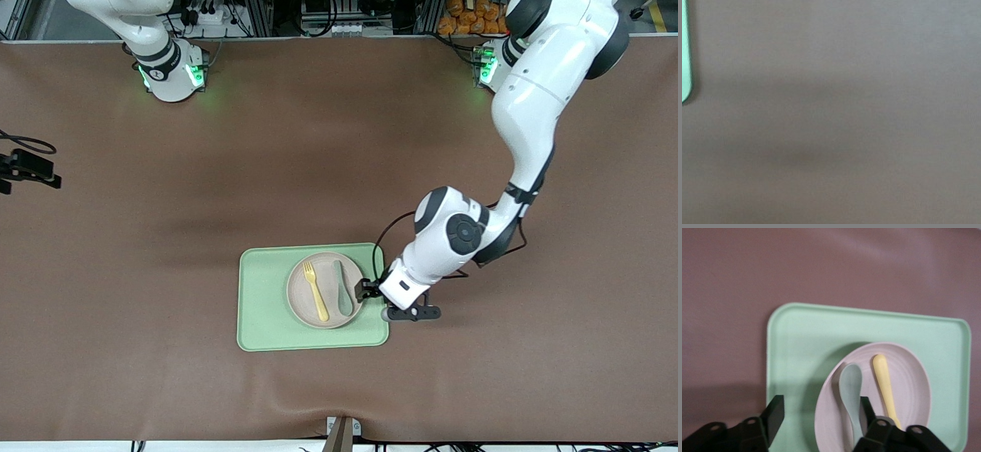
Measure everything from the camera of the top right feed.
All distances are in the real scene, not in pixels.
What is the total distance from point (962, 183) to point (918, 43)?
209mm

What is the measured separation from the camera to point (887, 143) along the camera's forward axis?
557 millimetres

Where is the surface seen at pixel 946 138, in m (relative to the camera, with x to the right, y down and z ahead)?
(0.162, 0.039, 0.546)

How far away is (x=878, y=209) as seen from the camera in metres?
0.576

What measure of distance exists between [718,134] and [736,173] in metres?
0.064

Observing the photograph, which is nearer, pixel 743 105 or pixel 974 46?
pixel 974 46

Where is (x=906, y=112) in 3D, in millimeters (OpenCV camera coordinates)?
(105, 0, 547)

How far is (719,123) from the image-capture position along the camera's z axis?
0.582 meters

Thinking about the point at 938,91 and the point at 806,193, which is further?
the point at 806,193

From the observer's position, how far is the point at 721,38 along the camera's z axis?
22.05 inches

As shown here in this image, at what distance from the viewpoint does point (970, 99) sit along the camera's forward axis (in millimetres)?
533

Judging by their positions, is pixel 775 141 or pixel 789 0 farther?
pixel 775 141

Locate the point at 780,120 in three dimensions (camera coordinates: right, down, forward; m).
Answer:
(-0.076, 0.014, 0.571)

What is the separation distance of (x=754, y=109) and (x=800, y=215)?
0.177 metres

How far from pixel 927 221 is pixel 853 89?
226mm

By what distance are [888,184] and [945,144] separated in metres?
0.100

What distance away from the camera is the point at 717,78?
1.872 ft

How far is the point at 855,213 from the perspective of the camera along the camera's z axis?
0.581 meters

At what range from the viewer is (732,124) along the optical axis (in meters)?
0.580

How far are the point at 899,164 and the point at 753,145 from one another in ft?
0.712

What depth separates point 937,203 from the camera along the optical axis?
0.563 m
